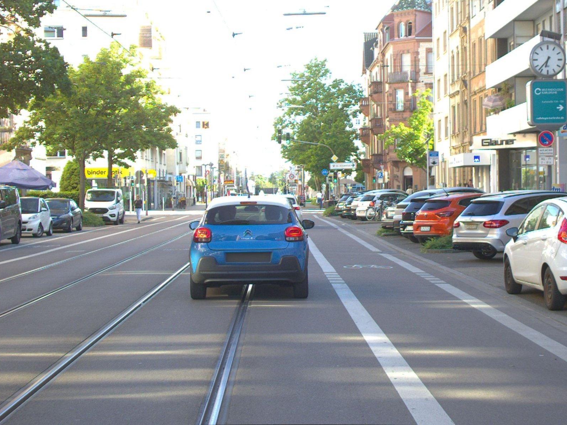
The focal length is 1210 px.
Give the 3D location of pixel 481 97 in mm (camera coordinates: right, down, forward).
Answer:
(12376, -7180, 75881)

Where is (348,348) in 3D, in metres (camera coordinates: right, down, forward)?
(0.62, 1.30, 11.64)

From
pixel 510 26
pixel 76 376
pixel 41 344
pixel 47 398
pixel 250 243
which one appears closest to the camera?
pixel 47 398

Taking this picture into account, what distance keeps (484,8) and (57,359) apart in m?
67.1

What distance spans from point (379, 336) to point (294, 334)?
0.91 m

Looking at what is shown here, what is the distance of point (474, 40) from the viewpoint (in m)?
78.5

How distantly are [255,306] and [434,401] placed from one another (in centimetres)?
723

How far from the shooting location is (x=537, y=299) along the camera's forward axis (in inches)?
668

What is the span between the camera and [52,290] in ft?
61.4

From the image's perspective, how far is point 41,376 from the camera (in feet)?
33.1

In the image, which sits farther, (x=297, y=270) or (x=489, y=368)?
(x=297, y=270)

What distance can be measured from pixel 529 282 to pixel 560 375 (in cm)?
757

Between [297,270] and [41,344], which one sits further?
[297,270]

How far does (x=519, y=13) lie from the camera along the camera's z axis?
6023cm

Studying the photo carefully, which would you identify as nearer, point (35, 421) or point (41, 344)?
point (35, 421)

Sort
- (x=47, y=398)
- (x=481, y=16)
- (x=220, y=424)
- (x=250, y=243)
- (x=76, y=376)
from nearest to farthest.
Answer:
(x=220, y=424), (x=47, y=398), (x=76, y=376), (x=250, y=243), (x=481, y=16)

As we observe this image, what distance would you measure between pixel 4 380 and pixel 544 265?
8646mm

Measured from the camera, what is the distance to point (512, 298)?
17.3 m

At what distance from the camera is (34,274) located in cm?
2258

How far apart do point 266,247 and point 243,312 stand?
1.61m

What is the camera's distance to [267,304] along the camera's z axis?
52.5ft

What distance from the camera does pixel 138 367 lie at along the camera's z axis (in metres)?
10.5

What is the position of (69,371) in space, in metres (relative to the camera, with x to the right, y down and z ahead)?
(-1.82, 1.35, 10.40)
